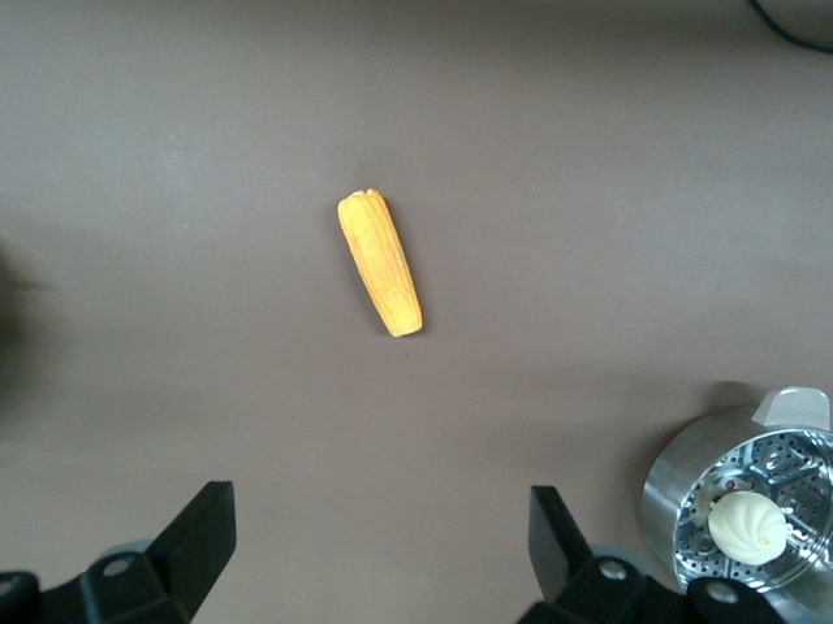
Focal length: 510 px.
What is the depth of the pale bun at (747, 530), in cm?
56.0
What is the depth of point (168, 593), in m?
0.11
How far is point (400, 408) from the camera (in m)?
0.57
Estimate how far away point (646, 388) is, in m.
0.57
